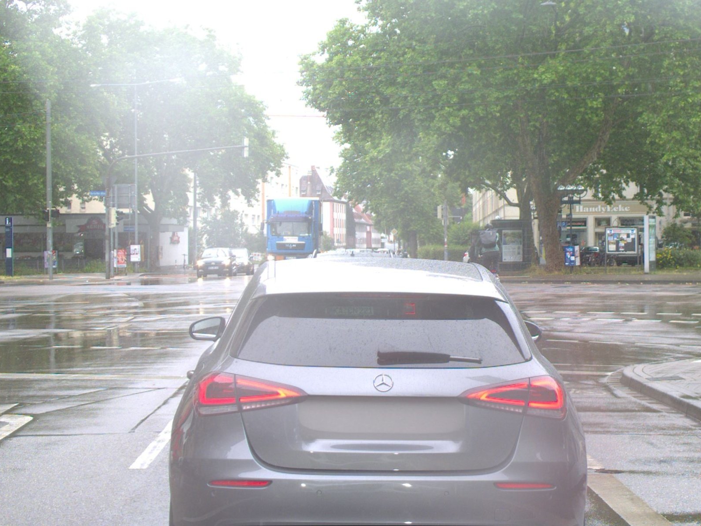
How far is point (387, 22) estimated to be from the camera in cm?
6533

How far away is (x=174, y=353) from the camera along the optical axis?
5809 mm

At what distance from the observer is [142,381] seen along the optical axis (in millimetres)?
5821

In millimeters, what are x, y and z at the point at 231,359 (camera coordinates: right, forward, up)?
(-467, 5864, -375)

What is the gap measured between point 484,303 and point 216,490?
1.26m

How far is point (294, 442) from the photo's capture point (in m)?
5.82

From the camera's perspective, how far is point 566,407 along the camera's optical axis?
589 cm

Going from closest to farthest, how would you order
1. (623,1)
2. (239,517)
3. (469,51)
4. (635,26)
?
1. (239,517)
2. (623,1)
3. (469,51)
4. (635,26)

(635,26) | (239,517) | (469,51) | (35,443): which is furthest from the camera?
(635,26)

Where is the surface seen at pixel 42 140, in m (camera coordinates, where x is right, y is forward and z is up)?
(-16.34, 79.64, 6.43)

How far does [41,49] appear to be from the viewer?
262 ft

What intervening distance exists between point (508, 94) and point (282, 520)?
5544 centimetres

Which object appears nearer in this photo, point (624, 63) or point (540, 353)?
point (540, 353)

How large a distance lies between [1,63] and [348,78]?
24242 mm

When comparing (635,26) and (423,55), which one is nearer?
(423,55)

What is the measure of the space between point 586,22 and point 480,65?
930 cm

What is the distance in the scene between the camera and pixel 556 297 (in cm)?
583

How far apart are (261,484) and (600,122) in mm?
70852

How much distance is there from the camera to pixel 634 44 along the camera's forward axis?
2486 inches

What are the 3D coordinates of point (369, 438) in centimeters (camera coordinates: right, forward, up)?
(8, 584, -68)

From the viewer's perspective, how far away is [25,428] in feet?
40.5

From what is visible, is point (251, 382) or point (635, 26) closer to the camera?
point (251, 382)

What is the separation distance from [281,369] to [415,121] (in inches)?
2483
